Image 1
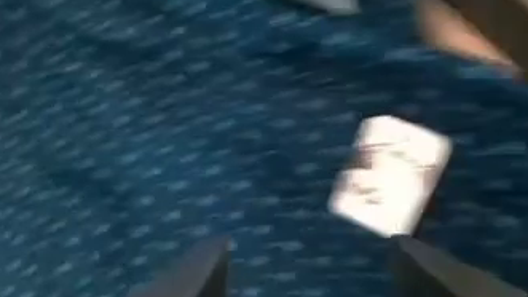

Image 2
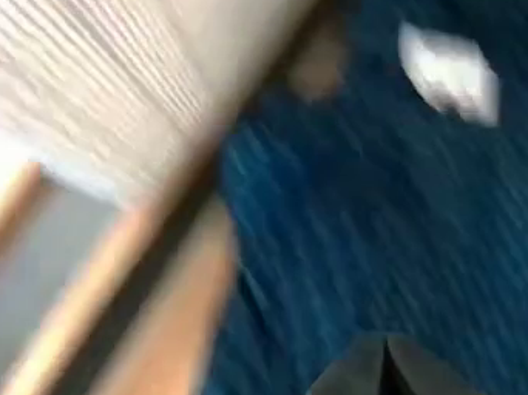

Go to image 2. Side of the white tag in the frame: right.
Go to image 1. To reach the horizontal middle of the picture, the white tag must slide left.
